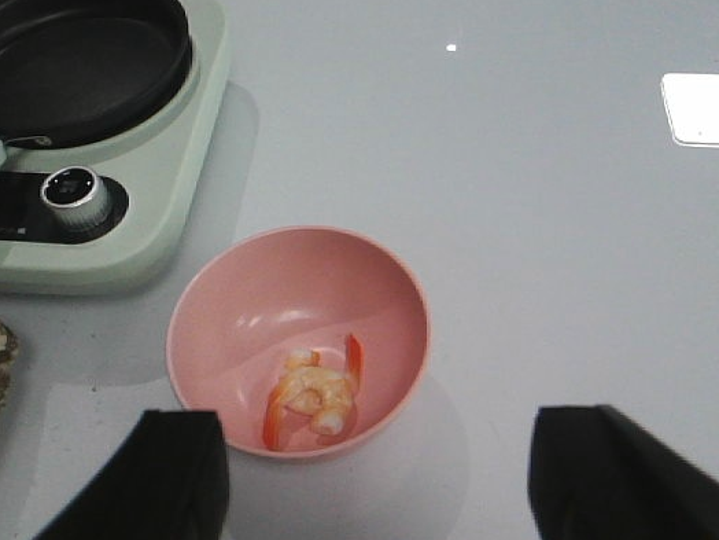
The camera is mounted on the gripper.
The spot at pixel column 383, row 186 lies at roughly 479 mm from the camera.
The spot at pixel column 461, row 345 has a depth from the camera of 403 mm.
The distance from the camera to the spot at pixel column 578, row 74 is 540 mm.
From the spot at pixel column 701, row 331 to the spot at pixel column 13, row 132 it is 430 mm.
